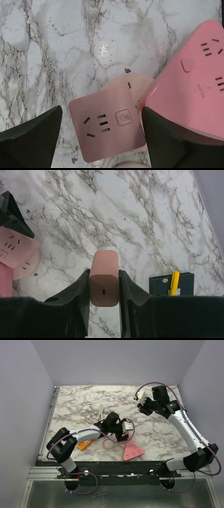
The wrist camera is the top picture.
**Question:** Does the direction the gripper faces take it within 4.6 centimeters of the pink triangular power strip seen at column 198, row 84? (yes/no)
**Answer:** no

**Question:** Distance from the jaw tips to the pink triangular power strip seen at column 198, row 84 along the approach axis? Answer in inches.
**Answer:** 1.2 inches

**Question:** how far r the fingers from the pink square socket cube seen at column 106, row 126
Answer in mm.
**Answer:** 17 millimeters

